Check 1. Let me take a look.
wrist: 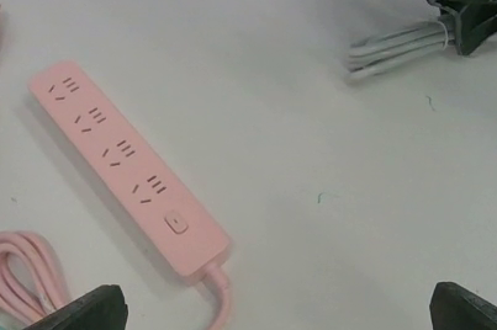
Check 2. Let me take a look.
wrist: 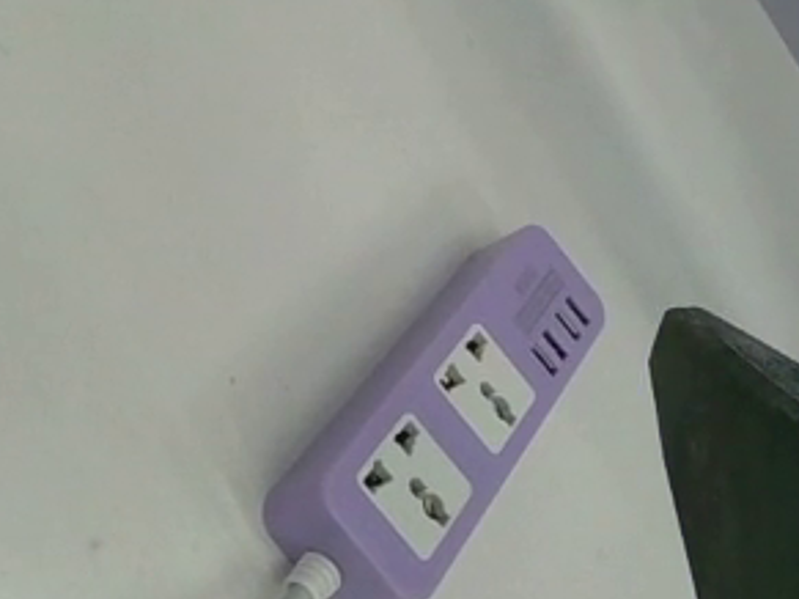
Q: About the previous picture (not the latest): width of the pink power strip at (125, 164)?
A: ~4.5 cm
